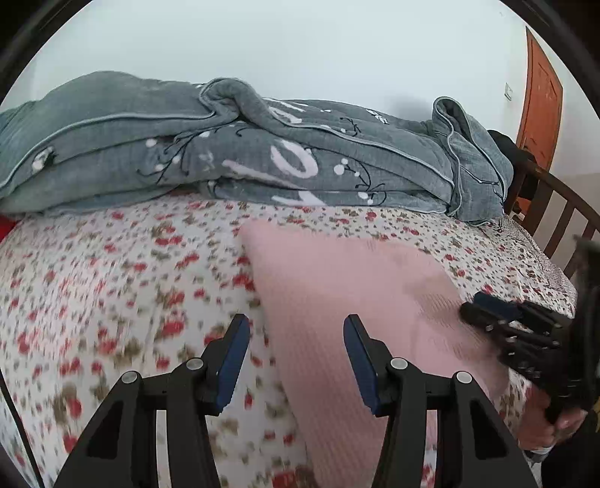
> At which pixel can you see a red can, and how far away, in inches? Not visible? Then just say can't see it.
can't see it
> For this image, determine the depth of the big gray blanket at [262, 150]. In inches, please. Round it. Tell me briefly. Not visible? Then just say can't see it.
Close to 14 inches.
> what depth is the bed at [112, 285] at
In inches, please. Round it. Tell me briefly. Not visible? Then just say can't see it.
8 inches.
> How far does the camera sit from the spot at [431, 306] (inches)? Round it. Answer in a sentence.
Its depth is about 8 inches.
> So how far is the spot at [420, 335] from the spot at [214, 251] (inches)? Round it. Answer in a sentence.
It comes to 10 inches.
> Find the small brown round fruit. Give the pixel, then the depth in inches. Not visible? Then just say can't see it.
can't see it
